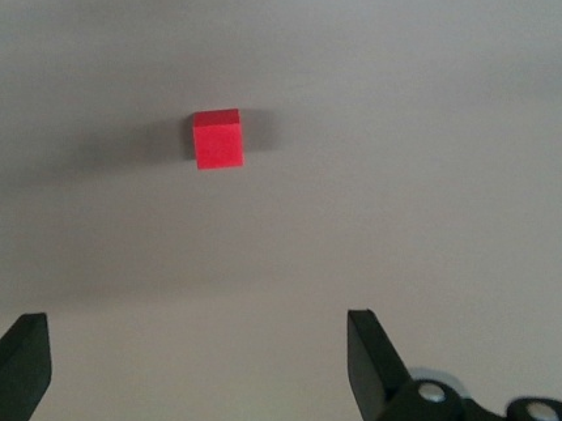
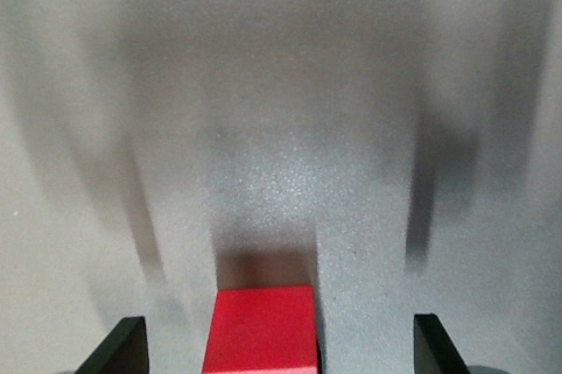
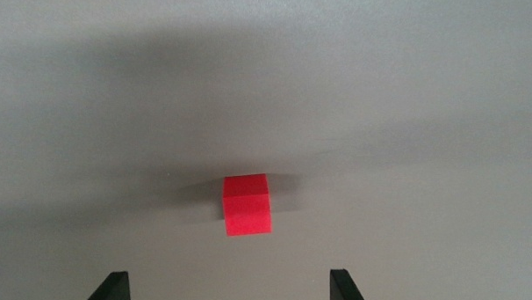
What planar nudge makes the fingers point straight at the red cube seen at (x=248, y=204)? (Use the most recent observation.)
right: 0.8cm, then up: 1.1cm

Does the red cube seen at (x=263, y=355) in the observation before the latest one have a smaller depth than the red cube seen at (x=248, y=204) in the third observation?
yes

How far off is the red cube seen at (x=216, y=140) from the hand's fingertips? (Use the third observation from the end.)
~21.7cm

